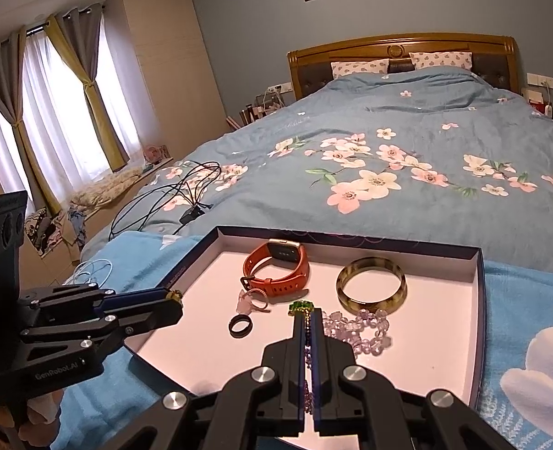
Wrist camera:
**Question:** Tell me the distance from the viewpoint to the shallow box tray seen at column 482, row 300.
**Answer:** 15.6 centimeters

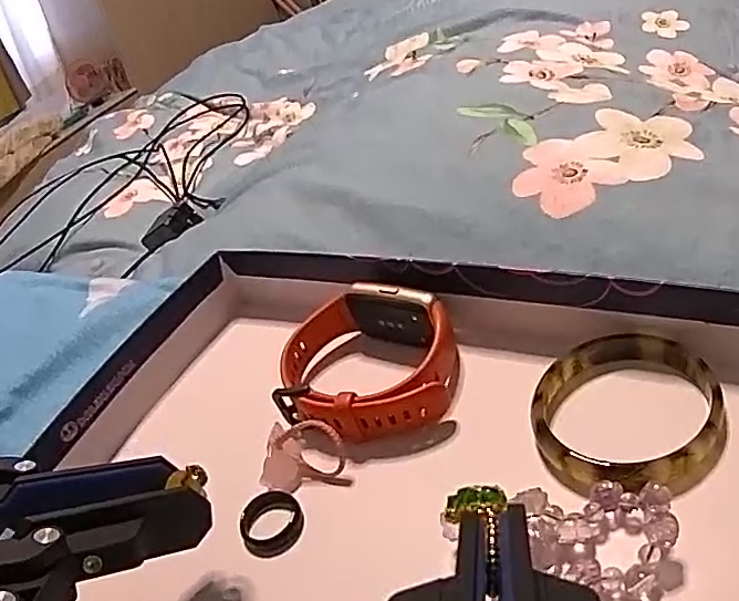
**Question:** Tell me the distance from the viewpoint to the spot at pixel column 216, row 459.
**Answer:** 25.1 centimeters

